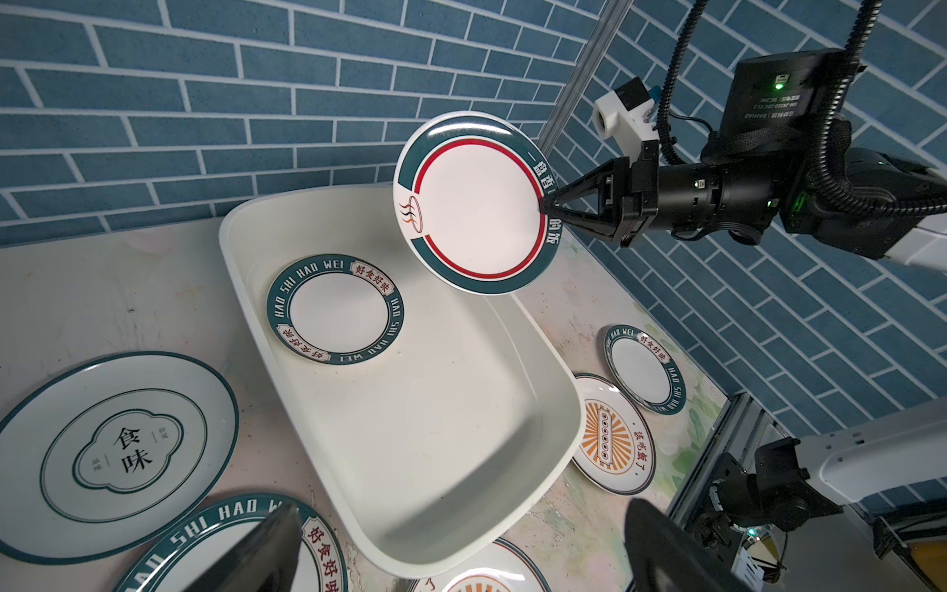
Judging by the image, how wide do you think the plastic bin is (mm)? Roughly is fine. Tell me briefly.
Roughly 320 mm.
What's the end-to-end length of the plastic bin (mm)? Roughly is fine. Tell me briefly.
close to 470 mm
